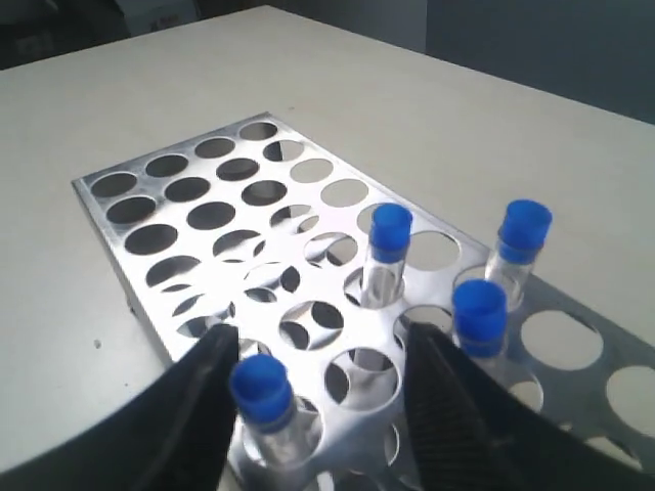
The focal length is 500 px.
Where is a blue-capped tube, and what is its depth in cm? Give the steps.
Pixel: (526, 224)
Edge pixels: (496, 246), (535, 260)
Span in pixels = √((535 - 496)² + (260 - 246)²) = 41 px
Physical span ≈ 1.1 cm
Depth = focal length × physical span / span in pixels = 500 × 1.1 / 41 = 13.4 cm
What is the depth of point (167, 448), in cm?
6.9
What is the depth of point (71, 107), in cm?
55.9
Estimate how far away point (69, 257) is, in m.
0.339
